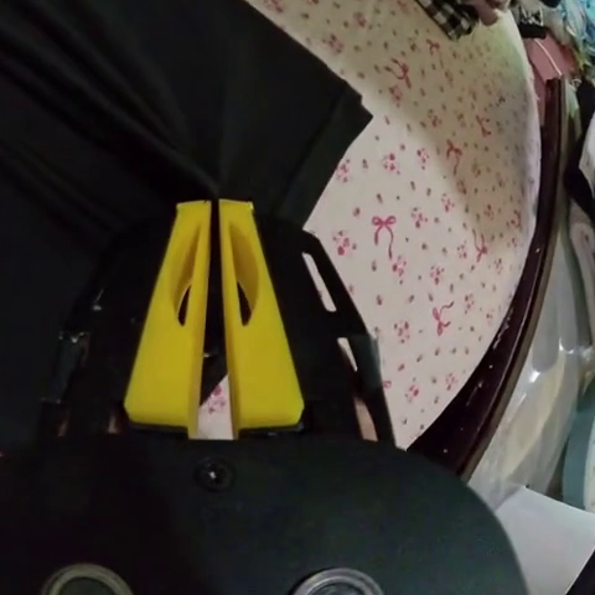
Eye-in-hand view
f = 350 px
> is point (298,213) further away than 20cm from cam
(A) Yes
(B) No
(A) Yes
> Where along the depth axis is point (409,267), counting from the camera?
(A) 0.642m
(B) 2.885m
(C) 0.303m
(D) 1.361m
(C) 0.303m
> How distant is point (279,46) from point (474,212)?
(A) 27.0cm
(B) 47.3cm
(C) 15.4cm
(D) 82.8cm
(A) 27.0cm
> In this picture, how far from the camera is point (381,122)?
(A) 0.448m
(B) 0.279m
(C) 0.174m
(B) 0.279m
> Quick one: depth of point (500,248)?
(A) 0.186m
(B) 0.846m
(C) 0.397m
(C) 0.397m
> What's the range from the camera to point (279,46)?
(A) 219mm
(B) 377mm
(A) 219mm
